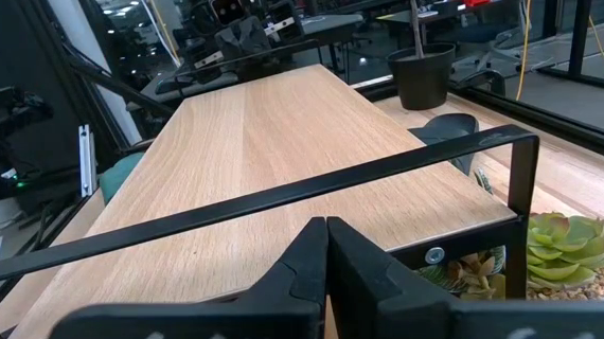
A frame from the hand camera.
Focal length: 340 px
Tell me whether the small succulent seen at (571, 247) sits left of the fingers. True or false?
false
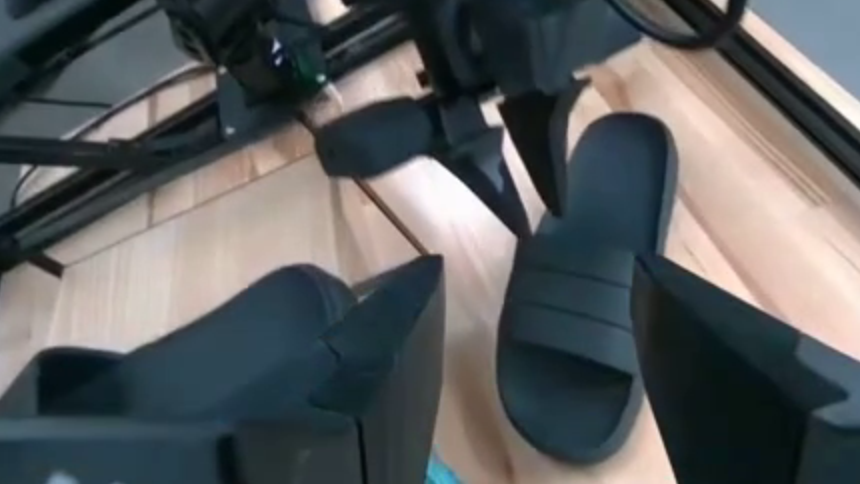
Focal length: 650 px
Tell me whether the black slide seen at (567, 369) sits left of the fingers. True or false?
false
